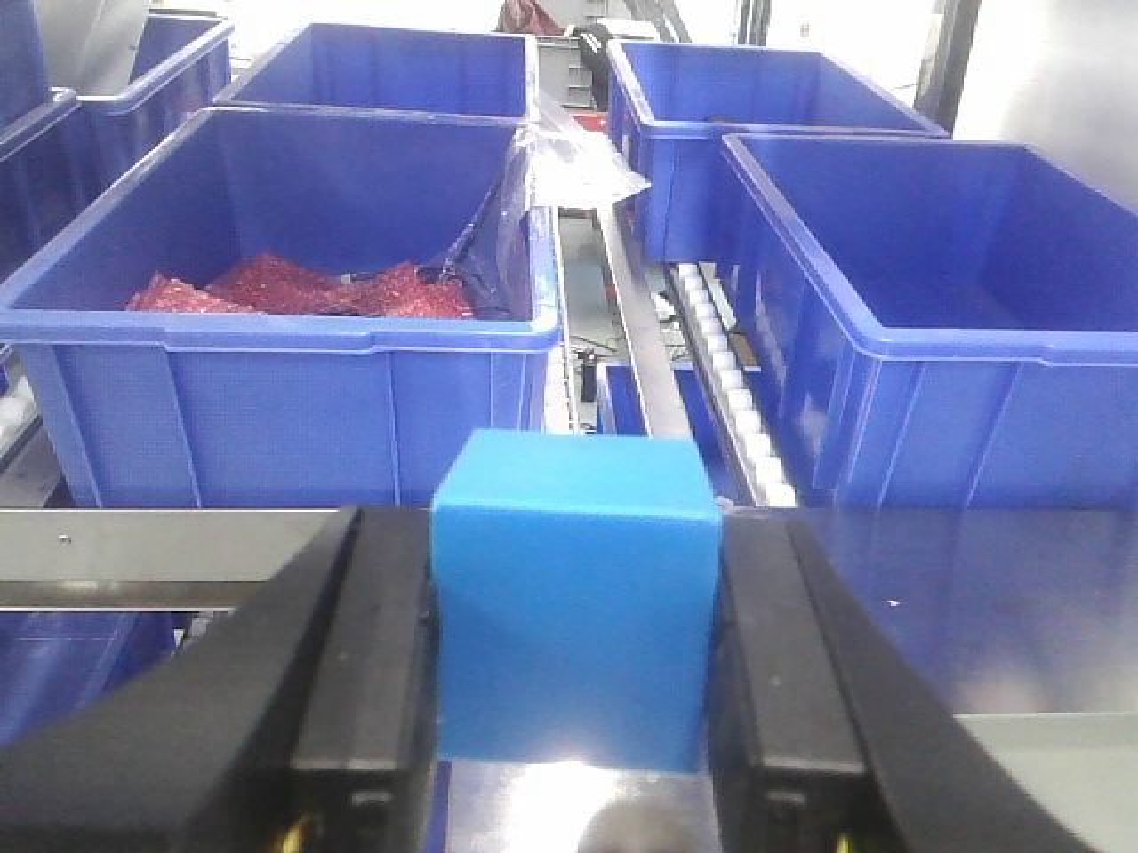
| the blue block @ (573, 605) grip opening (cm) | 3.2 |
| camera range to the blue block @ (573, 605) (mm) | 102 |
